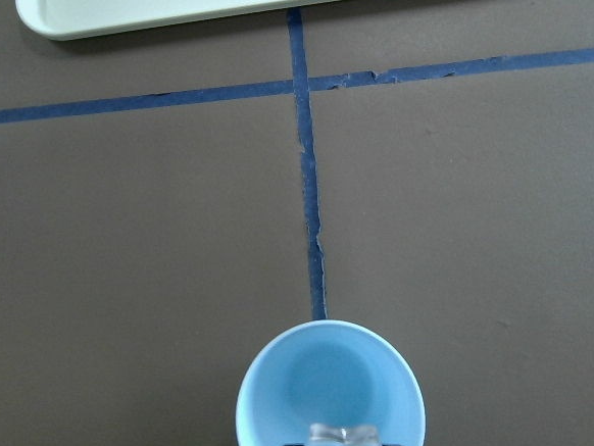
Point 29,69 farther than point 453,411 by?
~61 millimetres
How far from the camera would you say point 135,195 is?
~305 millimetres
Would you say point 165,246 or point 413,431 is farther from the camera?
point 165,246
